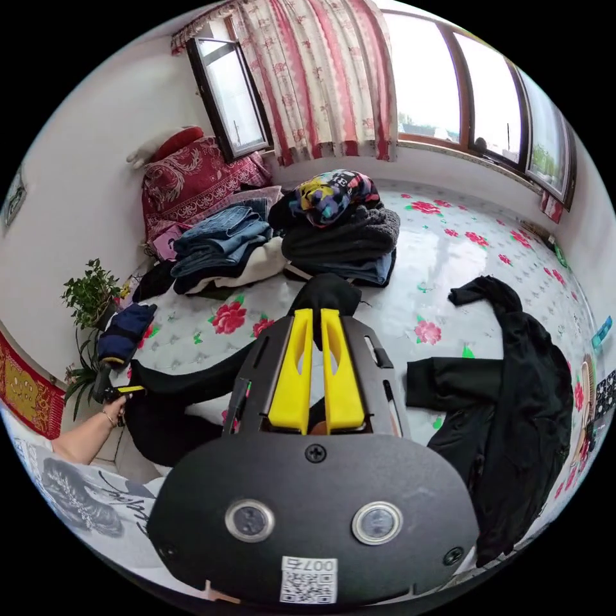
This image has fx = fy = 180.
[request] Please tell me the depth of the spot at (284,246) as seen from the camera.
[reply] About 59.2 cm from the camera.
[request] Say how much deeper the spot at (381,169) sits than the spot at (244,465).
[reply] 107.6 cm.
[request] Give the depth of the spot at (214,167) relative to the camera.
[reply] I'd estimate 101.5 cm.
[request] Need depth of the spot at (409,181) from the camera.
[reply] The spot at (409,181) sits about 111.5 cm away.
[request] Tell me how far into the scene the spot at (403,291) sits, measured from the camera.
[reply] 55.5 cm or so.
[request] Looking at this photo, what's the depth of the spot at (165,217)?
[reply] About 97.8 cm.
